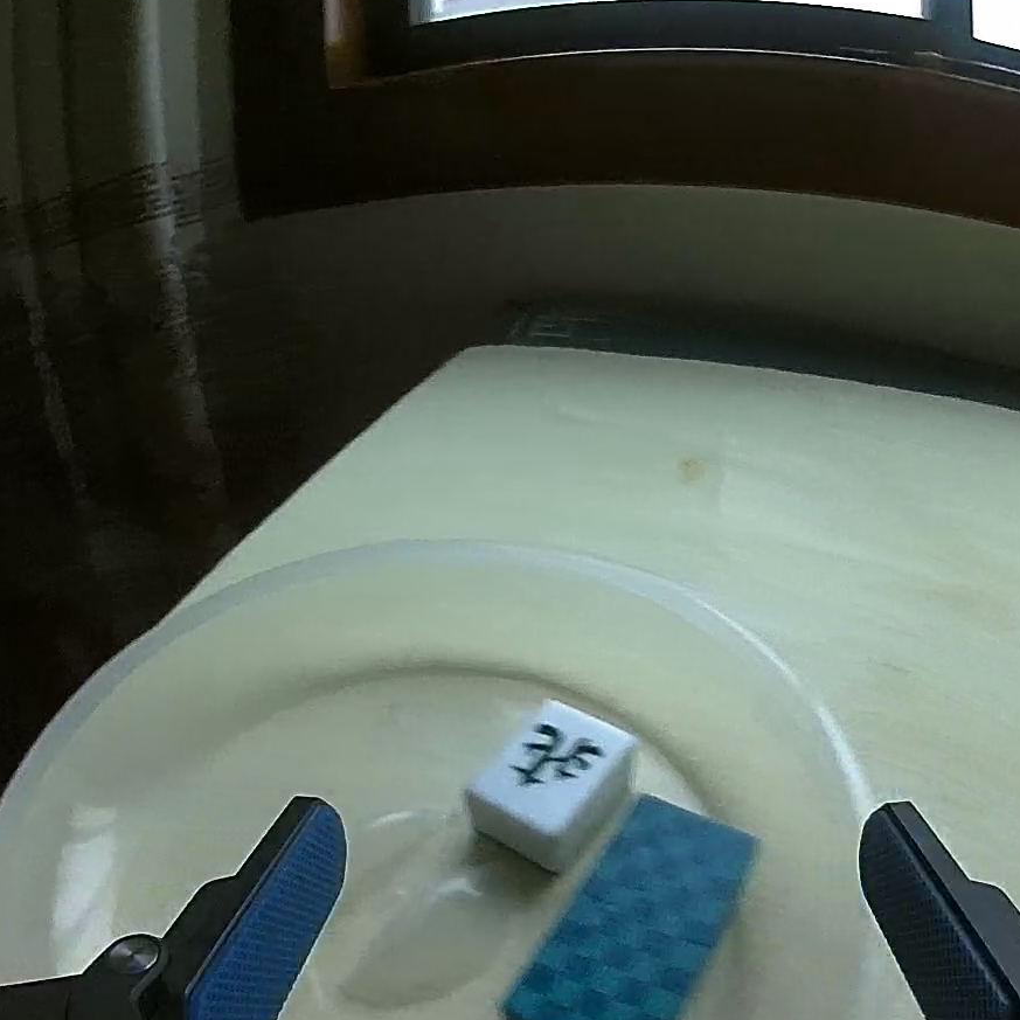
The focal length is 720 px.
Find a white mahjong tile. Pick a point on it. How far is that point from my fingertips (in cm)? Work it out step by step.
Where the fingertips would meet: pixel (595, 796), depth: about 13.1 cm
White mahjong tile: pixel (552, 781), depth: about 17.6 cm
Ahead = object depth - fingertip depth = 17.6 - 13.1 = 4.5 cm
Right of the fingertips: about -1.1 cm
Down from the fingertips: about 0.8 cm
Distance = sqrt(ahead^2 + right^2 + down^2) = sqrt(4.5^2 + (-1.1)^2 + 0.8^2) = 4.7 cm
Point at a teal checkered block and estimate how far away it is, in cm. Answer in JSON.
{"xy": [633, 950], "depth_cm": 12.9}
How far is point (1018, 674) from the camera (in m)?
0.222
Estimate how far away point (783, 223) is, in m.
0.482
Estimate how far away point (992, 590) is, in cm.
26.0
